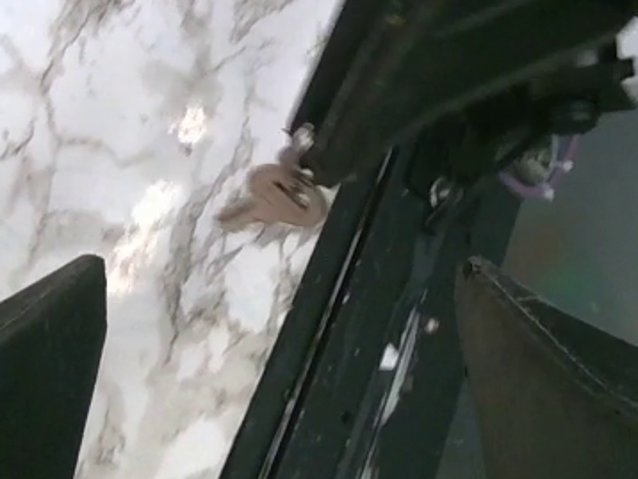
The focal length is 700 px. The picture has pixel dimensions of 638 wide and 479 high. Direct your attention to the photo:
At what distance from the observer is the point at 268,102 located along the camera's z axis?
458 mm

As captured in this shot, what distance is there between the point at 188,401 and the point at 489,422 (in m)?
0.31

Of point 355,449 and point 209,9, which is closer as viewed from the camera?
point 209,9

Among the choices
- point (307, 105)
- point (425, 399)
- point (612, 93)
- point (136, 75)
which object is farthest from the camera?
point (425, 399)

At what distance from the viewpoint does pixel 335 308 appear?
18.97 inches

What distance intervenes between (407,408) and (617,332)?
0.26 metres

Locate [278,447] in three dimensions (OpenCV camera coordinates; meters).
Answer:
(-0.025, 0.131, 0.450)

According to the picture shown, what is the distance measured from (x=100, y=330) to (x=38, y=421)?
36mm

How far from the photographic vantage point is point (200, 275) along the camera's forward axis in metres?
0.42

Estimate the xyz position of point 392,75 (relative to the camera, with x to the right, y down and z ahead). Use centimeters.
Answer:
(1.4, -3.1, 13.1)

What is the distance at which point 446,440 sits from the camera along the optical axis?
520mm

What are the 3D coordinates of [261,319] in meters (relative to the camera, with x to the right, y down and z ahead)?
(-0.036, 0.050, 0.443)

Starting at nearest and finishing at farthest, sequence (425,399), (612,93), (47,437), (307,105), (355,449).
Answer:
(47,437)
(307,105)
(612,93)
(355,449)
(425,399)

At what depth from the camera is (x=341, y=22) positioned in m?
0.13

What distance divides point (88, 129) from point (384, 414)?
272 mm

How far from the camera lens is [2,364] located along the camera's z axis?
10.0 cm

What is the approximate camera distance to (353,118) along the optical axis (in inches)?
5.34

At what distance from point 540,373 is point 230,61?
1.254ft

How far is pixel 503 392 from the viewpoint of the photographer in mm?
117

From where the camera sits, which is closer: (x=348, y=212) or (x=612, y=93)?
(x=612, y=93)

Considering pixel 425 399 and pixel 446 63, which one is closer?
pixel 446 63

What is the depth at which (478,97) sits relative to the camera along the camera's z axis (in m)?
0.15

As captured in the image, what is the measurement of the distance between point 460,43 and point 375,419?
1.250 ft
